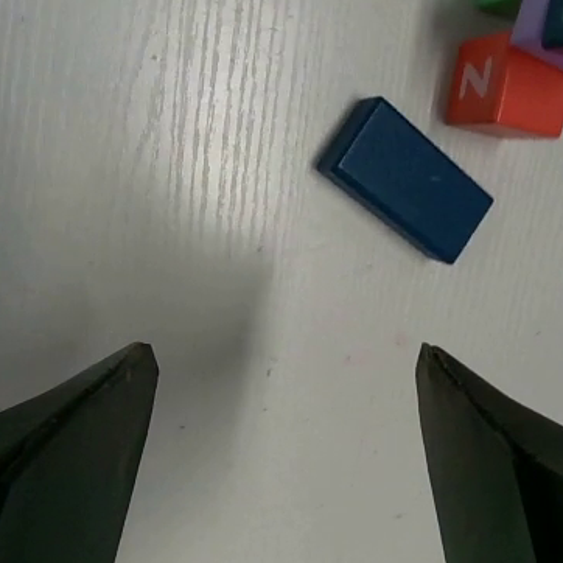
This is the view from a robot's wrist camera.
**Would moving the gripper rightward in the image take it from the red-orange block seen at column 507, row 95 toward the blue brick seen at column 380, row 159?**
No.

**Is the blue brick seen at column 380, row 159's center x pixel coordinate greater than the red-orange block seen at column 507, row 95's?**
No.

